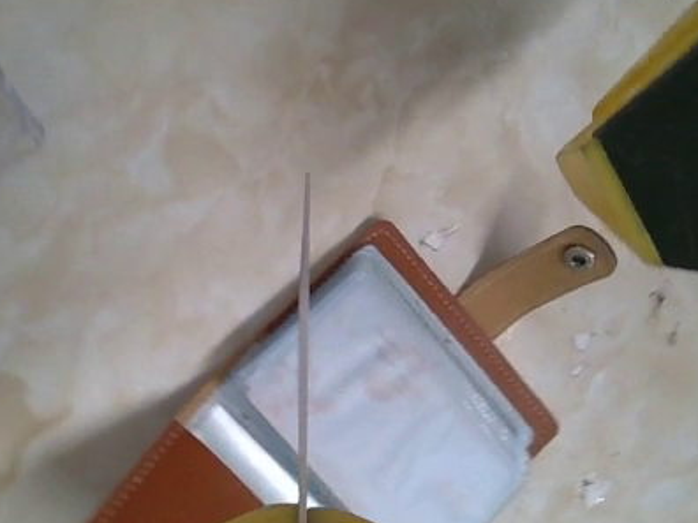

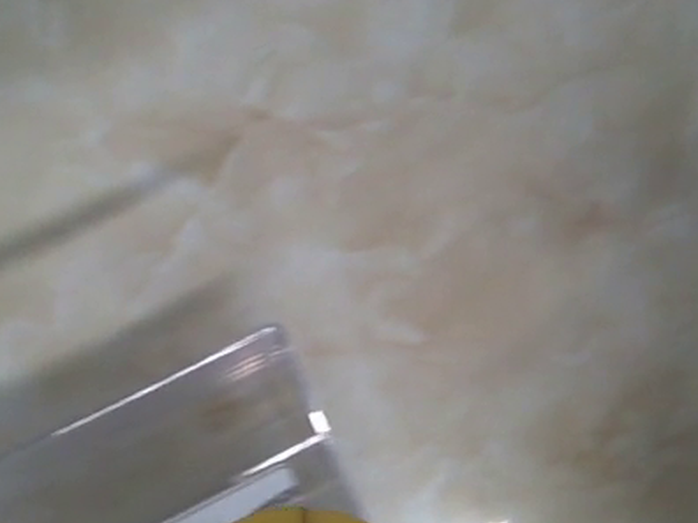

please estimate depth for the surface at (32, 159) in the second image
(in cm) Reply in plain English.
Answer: Its depth is about 21.4 centimetres.
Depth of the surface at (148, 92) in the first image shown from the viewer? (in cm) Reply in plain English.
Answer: Estimated at 22.2 centimetres.
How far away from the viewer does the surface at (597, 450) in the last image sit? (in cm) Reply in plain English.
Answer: Somewhere near 26.5 centimetres.
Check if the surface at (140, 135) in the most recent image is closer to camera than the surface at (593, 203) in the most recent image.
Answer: Yes
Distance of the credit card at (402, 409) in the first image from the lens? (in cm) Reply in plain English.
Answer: 22.8 centimetres or so.
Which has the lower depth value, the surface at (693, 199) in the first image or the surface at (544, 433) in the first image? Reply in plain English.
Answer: Going with the surface at (693, 199) in the first image.
